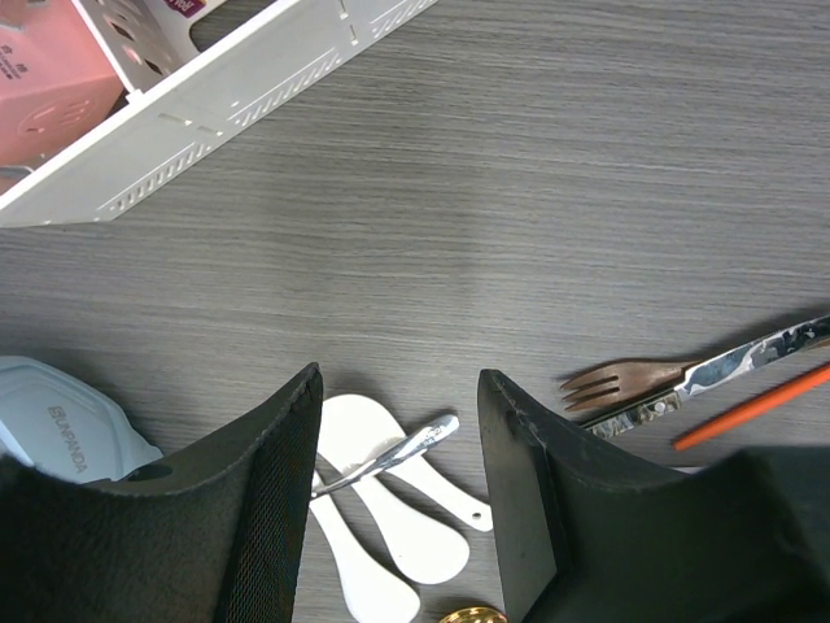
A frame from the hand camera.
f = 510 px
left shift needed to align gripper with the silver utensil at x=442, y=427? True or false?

False.

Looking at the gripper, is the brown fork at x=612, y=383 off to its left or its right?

Right.

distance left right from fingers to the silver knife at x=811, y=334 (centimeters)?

22.1 centimeters right.

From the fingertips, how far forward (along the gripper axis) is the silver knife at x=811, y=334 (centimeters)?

8.5 centimeters.

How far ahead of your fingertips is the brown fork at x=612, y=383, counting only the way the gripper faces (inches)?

2.9 inches.

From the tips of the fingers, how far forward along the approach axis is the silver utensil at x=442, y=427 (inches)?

2.2 inches.

